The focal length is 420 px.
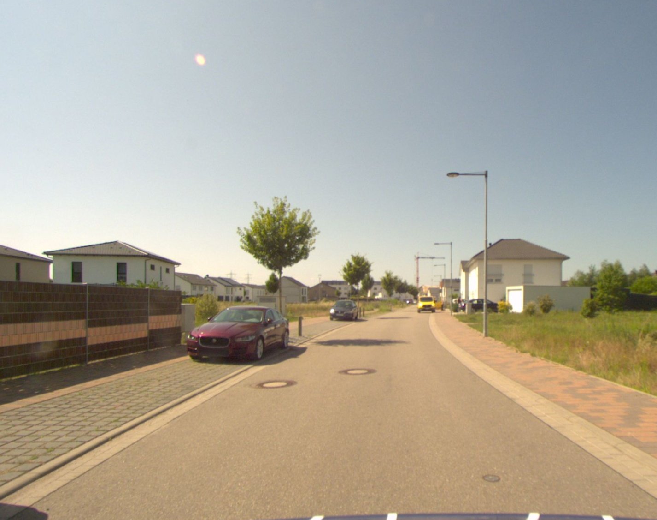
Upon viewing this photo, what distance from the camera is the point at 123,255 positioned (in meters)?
49.8

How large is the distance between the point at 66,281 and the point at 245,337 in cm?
4565

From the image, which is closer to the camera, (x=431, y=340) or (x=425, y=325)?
(x=431, y=340)

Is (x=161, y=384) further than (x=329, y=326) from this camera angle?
No

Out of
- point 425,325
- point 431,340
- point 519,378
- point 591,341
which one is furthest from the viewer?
point 425,325

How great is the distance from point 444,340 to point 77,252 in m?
45.3

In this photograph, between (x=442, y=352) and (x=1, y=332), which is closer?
(x=1, y=332)

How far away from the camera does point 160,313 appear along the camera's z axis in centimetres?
1385

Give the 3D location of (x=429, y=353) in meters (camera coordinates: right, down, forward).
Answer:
(3.19, 2.88, 12.42)

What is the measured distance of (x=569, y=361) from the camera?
8190 millimetres

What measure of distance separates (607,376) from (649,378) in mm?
805

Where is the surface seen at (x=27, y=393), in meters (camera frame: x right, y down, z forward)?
(-5.11, 2.36, 8.00)

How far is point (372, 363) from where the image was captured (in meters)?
11.0

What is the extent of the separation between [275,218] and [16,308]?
382 inches

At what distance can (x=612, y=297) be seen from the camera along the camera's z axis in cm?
3074

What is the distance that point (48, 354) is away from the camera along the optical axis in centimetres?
957

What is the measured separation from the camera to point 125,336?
12.1 meters

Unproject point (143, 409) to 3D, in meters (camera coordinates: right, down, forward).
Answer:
(-2.84, 2.38, 6.98)

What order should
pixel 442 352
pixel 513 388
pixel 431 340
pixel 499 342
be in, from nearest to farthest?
pixel 513 388 < pixel 442 352 < pixel 499 342 < pixel 431 340

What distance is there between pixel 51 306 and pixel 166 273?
4886 cm

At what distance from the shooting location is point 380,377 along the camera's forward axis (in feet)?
29.4

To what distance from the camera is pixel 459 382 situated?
788 cm

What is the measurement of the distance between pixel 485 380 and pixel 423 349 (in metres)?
5.40
